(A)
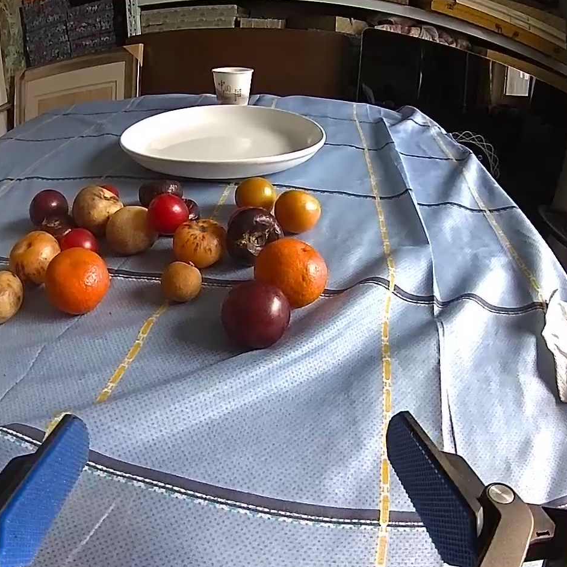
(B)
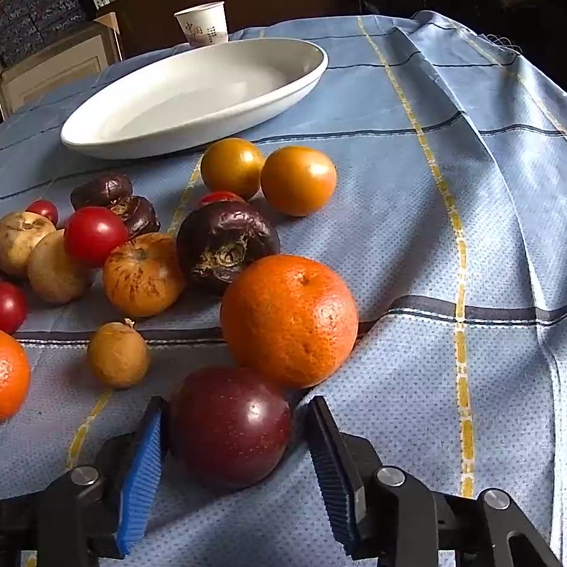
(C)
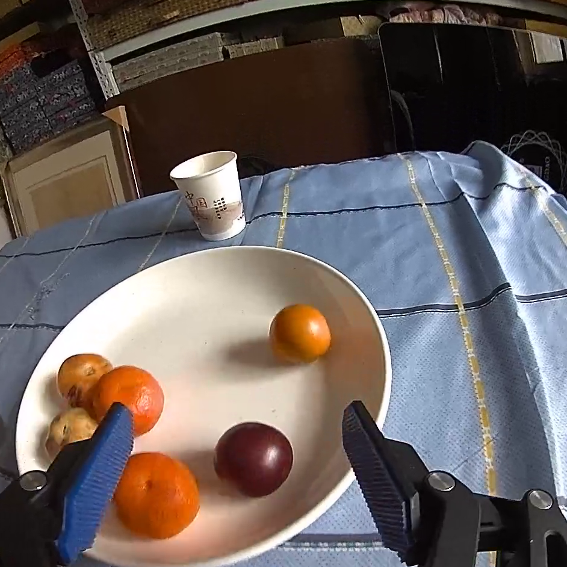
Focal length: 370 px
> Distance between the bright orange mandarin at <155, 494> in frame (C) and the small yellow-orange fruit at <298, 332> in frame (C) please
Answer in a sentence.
I'd say 12.4 centimeters.
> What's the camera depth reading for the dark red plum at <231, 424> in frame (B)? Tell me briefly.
10.0 centimeters or so.
